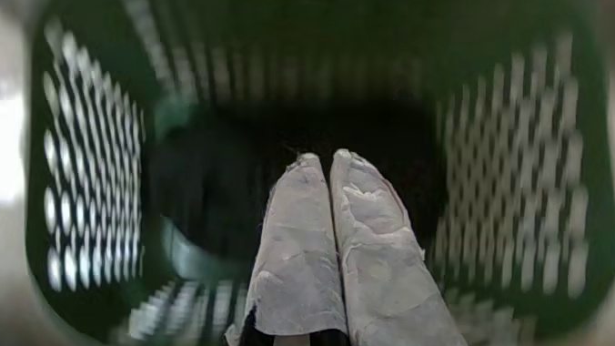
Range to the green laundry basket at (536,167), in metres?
0.498 m.

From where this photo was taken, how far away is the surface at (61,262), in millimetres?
Somewhere near 429 mm.

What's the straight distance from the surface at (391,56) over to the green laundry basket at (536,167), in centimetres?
Estimated: 16.7 cm.

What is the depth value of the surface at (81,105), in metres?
That's 0.468 m.

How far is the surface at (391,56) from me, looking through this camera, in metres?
0.572 m from the camera.

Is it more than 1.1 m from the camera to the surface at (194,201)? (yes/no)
no

